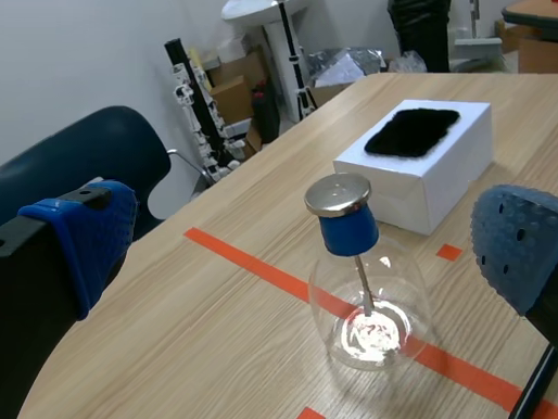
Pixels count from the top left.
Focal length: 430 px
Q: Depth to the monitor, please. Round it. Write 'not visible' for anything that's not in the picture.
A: not visible
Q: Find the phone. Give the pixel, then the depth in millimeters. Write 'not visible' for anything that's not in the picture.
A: not visible
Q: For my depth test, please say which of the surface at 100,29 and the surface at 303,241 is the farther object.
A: the surface at 100,29
